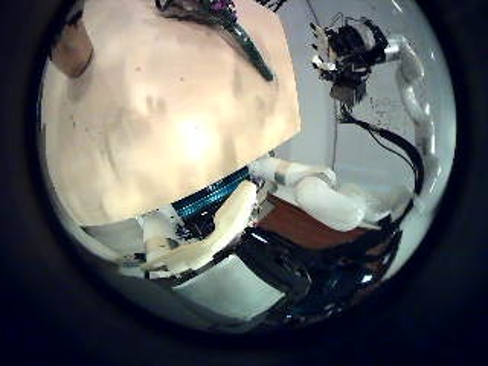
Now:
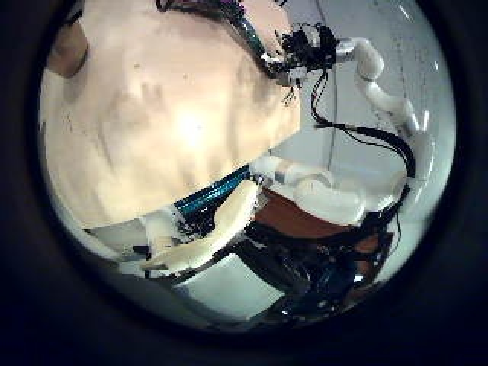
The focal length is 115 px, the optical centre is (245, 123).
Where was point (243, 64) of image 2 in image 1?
[238, 68]
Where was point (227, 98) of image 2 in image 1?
[224, 100]
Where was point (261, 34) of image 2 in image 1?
[255, 37]
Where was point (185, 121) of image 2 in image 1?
[183, 122]
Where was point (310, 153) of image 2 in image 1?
[312, 155]
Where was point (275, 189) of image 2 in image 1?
[279, 194]
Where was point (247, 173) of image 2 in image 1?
[248, 175]
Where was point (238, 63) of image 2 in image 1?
[233, 66]
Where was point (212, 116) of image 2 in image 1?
[210, 117]
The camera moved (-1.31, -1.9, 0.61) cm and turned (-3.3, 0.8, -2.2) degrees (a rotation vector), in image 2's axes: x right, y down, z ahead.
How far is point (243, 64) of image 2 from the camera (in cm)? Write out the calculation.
Match in image 1: (238, 68)
Lens distortion: small
Without the rotation = (238, 68) rotated by (3.3, -0.8, 2.2) degrees = (238, 59)
Shift in x = 238 - 243 = -5 px, too small to triangulate
Depth by eye ~ 35.6 cm
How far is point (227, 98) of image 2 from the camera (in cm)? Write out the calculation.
Match in image 1: (224, 100)
Lens distortion: small
Without the rotation = (224, 100) rotated by (3.3, -0.8, 2.2) degrees = (223, 92)
Shift in y = 92 - 98 = -6 px, too small to triangulate
Depth by eye ~ 33.3 cm
